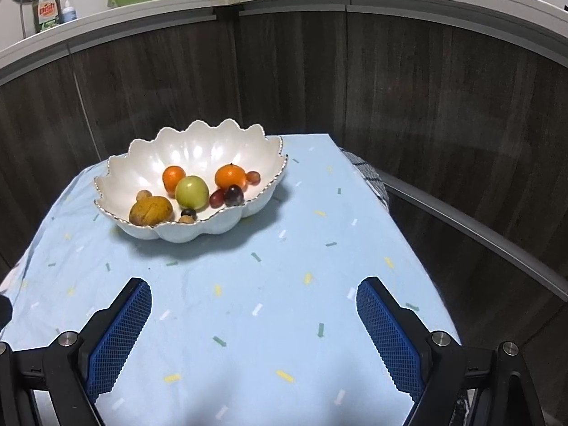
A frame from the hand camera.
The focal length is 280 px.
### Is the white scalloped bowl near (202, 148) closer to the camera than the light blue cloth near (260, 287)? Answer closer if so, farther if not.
farther

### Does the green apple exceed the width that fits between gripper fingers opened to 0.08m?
no

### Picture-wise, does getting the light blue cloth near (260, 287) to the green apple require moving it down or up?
up

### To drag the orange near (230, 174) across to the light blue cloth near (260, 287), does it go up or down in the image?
down

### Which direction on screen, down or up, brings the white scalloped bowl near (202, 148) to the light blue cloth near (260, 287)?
down

